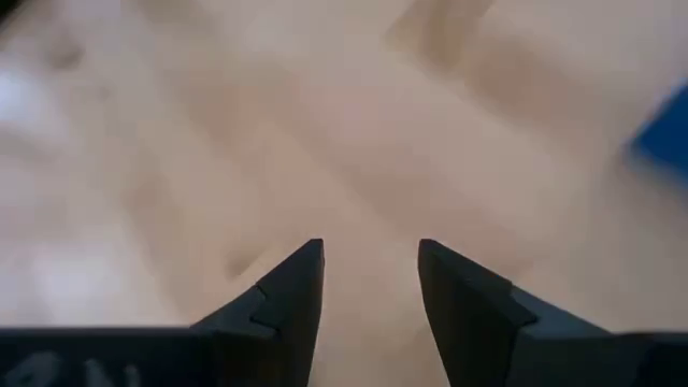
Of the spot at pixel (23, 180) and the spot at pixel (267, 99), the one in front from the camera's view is the spot at pixel (267, 99).
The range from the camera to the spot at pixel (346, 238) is 0.212 meters.
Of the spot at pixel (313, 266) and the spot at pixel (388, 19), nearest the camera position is the spot at pixel (313, 266).
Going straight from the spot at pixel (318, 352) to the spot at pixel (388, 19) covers 0.227 meters.
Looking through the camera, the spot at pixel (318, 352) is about 0.196 meters away.
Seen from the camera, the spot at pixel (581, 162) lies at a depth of 0.183 meters.
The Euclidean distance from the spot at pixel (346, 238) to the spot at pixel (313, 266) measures 0.131 meters.
